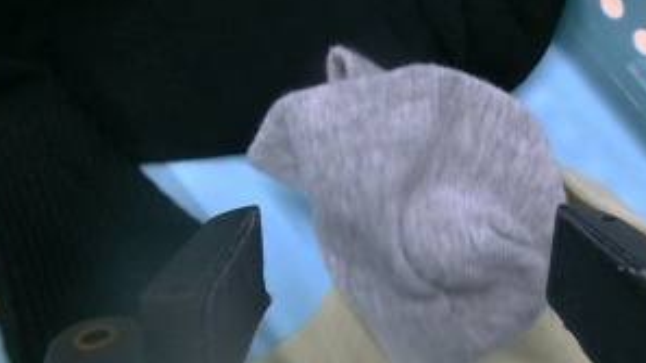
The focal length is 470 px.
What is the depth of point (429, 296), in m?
0.114
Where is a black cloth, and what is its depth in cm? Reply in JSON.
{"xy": [105, 59], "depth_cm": 16.5}
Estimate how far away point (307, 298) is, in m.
0.159
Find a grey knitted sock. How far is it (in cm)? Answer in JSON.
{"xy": [412, 148], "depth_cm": 11.1}
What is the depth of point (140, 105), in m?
0.165
